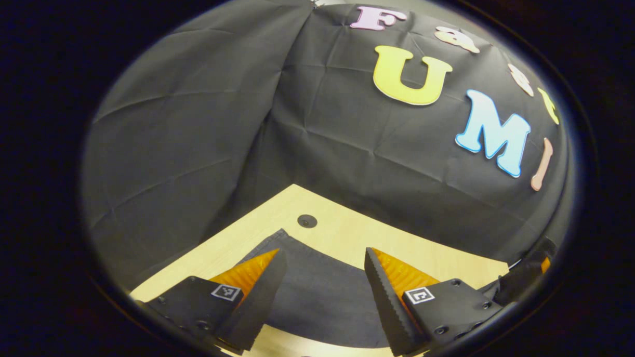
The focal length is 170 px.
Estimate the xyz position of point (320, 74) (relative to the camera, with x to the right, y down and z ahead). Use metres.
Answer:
(0.007, -0.663, 0.765)

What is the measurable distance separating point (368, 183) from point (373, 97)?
46.4 centimetres

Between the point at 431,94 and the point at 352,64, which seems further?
the point at 352,64

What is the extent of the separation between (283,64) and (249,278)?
1.282m

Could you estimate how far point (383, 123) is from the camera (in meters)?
0.658

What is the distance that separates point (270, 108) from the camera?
1.050 m

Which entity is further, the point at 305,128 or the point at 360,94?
the point at 305,128

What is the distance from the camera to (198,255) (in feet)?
0.950

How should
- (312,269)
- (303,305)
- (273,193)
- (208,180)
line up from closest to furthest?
(303,305) < (312,269) < (208,180) < (273,193)

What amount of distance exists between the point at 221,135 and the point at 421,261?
1152 mm

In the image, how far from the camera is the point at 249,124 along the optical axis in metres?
0.982

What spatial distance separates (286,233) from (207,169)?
0.720 meters

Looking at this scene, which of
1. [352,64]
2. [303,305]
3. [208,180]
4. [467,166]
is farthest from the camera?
[208,180]

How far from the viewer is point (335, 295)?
0.904 feet

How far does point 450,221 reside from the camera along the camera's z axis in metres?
0.571

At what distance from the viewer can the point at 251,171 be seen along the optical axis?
3.994ft

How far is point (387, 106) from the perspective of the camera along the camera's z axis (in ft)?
2.060

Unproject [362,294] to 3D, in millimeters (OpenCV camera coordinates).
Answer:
(98, 300, 284)

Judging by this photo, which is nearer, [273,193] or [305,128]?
[305,128]

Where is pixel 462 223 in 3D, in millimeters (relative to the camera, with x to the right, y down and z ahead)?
(681, 233, 534)

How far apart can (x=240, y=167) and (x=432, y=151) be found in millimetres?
1143

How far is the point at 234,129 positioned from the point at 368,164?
32.06 inches

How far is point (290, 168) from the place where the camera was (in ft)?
3.429
